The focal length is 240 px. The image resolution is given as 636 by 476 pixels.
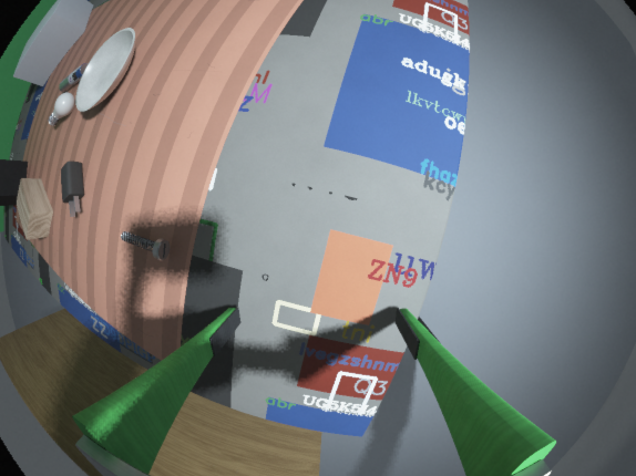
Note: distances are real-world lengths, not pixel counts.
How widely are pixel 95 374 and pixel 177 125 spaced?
585 millimetres

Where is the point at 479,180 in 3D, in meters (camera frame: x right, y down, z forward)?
(0.649, -0.240, 0.792)

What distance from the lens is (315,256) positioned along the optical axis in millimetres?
146

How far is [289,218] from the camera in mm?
145

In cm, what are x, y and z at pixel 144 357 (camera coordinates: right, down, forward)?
(-17.1, 11.2, 16.7)

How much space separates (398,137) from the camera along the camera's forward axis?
13.5cm

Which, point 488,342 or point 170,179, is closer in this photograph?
point 170,179

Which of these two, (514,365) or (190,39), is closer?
(190,39)

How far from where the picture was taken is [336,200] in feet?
0.465

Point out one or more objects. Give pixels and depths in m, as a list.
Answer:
- bolt (157, 247): 0.138 m
- plug (74, 185): 0.142 m

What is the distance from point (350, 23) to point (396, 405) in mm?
1305

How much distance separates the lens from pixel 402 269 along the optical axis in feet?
0.468

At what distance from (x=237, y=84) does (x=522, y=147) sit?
3.970ft

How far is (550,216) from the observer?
2.521 ft

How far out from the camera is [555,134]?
71.8cm

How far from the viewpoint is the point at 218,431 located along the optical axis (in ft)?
1.076

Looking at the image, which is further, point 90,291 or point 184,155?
point 90,291

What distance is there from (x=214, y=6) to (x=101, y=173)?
18.6cm
